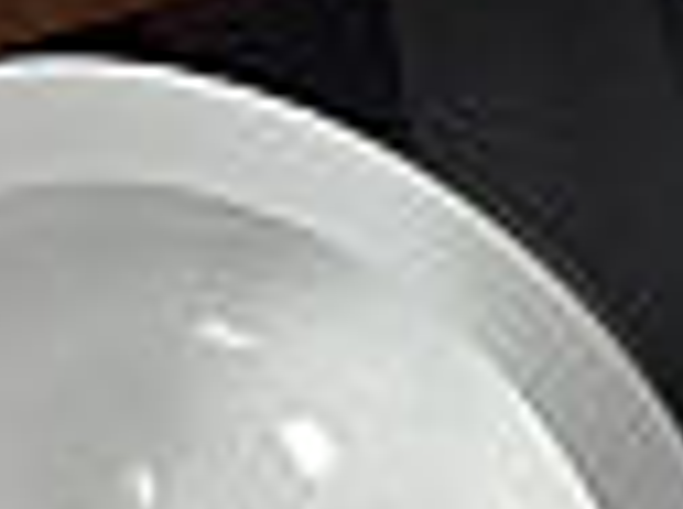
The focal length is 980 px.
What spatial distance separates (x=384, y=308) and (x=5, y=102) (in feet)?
0.19

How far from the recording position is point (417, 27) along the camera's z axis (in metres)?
0.47

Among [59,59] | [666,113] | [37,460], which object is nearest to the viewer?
[59,59]

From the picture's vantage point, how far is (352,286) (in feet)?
0.49

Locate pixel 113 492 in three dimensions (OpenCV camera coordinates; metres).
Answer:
(-0.036, 0.039, 0.170)

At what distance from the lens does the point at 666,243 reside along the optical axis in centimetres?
41.5

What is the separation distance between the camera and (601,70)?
0.43 meters

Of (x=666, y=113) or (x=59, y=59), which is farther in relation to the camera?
(x=666, y=113)

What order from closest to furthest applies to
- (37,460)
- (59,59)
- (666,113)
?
(59,59) < (37,460) < (666,113)

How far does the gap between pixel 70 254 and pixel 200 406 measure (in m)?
0.03

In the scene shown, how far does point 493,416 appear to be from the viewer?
146 millimetres

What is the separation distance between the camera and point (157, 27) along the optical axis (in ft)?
1.90

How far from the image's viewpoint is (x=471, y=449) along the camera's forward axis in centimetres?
14.9

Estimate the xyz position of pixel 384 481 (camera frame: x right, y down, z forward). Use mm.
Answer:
(7, 36, 157)

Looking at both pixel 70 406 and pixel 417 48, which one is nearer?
pixel 70 406

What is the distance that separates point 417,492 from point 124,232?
0.195 feet

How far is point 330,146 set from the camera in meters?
0.13

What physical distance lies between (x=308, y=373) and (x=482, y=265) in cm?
4.4

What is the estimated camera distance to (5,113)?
14.1 centimetres

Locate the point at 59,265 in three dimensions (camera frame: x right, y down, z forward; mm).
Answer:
(-41, 2, 157)

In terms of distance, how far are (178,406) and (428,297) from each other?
0.06m

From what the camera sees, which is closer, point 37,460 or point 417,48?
point 37,460

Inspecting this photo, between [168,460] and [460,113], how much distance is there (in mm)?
326
